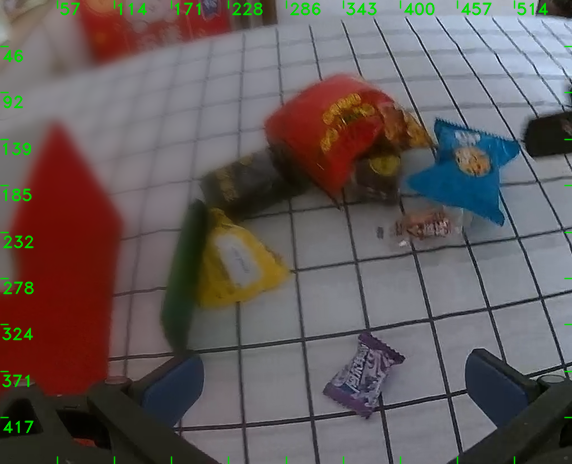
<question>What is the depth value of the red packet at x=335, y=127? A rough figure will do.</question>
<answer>About 26 cm</answer>
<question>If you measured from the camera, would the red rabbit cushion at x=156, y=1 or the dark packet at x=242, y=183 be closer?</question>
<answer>The dark packet</answer>
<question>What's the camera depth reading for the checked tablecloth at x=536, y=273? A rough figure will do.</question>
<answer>About 24 cm</answer>
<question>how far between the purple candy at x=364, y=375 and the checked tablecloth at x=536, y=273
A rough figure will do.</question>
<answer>About 13 cm</answer>
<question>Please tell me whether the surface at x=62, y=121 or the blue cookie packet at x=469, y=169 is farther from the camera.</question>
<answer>The surface at x=62, y=121</answer>
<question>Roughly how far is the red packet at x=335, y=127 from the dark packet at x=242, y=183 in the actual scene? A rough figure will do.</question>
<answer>About 7 cm</answer>
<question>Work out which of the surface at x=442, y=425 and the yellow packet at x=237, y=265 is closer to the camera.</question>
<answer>The surface at x=442, y=425</answer>
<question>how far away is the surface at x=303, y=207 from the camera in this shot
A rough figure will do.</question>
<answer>About 29 cm</answer>
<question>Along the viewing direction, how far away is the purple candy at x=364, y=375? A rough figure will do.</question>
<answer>About 21 cm</answer>
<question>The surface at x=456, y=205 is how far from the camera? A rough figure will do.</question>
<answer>About 25 cm</answer>
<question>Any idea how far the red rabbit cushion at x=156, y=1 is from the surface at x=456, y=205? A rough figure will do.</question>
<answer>About 85 cm</answer>
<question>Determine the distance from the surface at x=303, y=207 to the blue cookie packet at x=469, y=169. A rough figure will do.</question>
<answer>About 12 cm</answer>
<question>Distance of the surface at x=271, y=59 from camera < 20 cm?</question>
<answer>No</answer>
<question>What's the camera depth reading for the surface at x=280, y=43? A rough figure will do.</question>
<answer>About 43 cm</answer>
